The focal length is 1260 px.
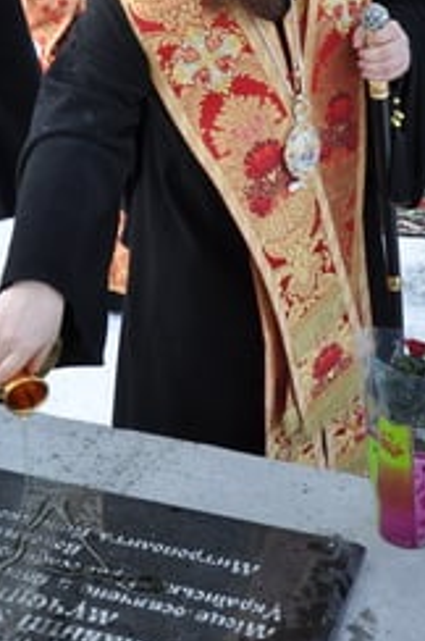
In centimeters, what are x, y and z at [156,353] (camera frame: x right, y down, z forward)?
(-9, 5, 210)

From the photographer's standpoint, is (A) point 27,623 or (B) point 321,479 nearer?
(A) point 27,623

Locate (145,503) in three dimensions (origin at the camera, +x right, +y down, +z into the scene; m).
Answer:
(-0.08, 0.22, 1.58)

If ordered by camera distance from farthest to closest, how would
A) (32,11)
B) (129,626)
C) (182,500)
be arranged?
1. (32,11)
2. (182,500)
3. (129,626)

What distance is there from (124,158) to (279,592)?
73 cm

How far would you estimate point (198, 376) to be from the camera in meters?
2.09

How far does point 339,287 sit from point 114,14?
567 mm

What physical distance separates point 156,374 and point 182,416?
83mm

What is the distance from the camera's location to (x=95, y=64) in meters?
1.88

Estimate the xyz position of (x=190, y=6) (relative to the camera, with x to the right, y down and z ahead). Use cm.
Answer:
(-3, -48, 190)

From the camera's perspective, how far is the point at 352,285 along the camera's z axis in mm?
2125

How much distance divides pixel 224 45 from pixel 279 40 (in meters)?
0.11

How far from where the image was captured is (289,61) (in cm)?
199

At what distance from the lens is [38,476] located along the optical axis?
1662 mm

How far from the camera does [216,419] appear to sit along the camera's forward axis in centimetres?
213

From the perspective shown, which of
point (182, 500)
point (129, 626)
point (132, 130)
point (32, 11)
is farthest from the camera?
point (32, 11)

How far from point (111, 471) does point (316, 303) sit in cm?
50

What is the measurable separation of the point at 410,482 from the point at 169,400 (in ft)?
2.30

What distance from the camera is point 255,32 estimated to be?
1.95 m

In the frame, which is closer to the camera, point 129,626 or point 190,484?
point 129,626

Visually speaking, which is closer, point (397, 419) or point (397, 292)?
point (397, 419)

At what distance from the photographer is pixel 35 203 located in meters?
1.69

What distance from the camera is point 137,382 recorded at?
215cm
